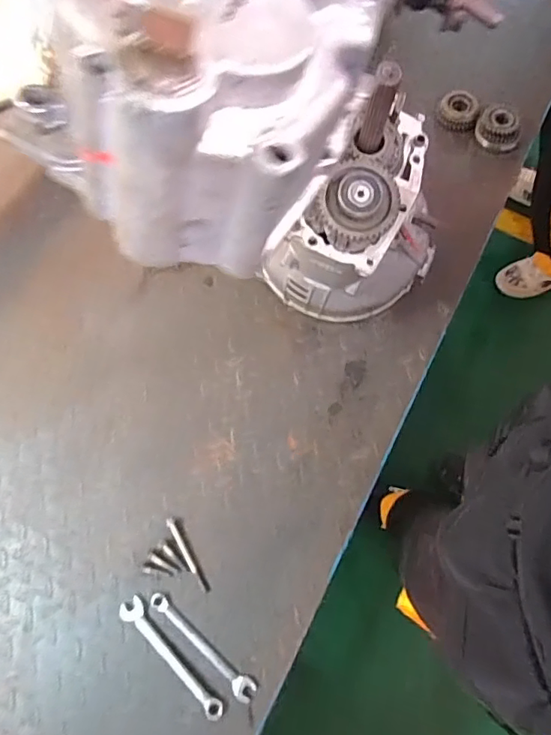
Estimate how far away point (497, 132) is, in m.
0.94
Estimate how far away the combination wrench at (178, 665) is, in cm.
67.6
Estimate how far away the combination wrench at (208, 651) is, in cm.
67.6
